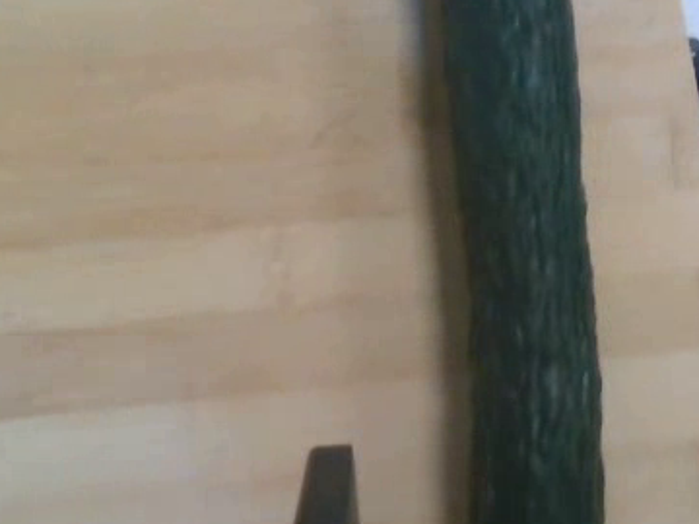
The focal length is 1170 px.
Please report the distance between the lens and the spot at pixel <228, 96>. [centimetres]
roughly 35.6 centimetres
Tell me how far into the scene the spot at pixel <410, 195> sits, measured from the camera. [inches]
roughly 13.7 inches
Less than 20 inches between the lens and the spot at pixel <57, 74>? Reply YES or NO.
YES
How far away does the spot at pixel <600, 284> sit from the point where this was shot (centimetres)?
roughly 34.0 centimetres
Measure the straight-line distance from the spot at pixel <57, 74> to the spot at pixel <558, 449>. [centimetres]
roughly 18.6 centimetres
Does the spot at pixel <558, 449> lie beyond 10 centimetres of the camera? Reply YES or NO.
YES
